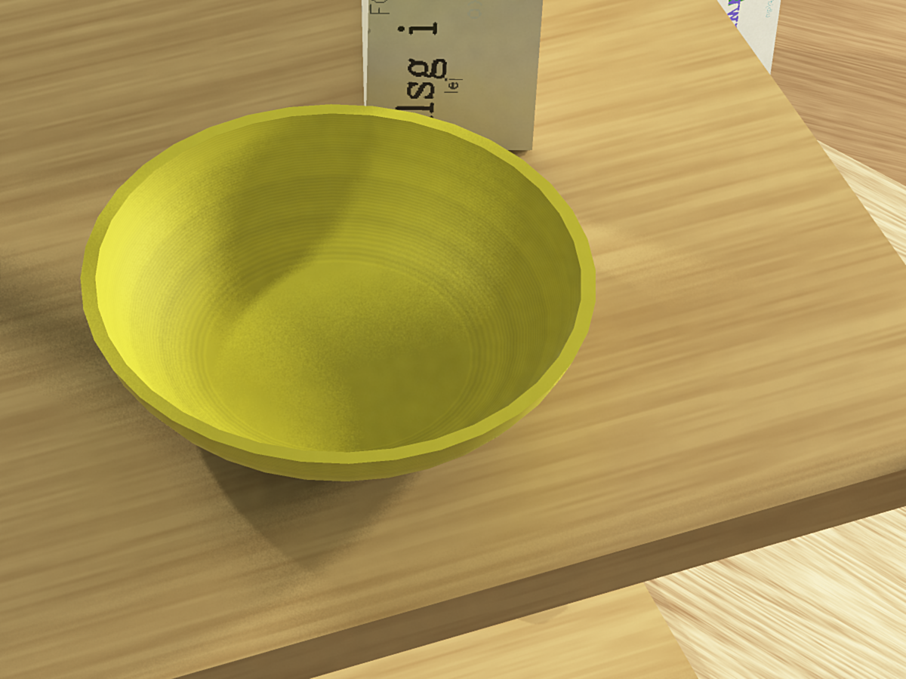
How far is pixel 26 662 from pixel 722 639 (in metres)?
0.344

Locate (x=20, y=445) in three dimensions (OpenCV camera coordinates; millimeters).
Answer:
(-88, 22, 638)

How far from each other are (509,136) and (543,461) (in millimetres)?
94

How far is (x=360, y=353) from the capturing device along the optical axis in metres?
0.654

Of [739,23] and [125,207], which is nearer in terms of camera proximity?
[125,207]

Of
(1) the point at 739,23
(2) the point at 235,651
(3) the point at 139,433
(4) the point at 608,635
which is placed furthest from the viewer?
(1) the point at 739,23

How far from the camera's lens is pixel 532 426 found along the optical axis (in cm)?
64.6

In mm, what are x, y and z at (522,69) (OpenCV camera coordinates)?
(15, -59, 688)

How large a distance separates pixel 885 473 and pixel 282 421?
4.86 inches

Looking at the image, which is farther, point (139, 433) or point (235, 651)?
point (139, 433)

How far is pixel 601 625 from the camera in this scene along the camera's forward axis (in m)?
0.888

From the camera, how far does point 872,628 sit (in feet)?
2.976

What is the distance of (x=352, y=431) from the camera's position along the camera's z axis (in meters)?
0.638

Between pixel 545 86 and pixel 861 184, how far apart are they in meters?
0.339

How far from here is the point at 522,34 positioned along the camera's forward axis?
0.681 metres

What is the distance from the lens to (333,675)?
2.862ft

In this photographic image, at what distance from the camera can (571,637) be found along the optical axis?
0.885 m

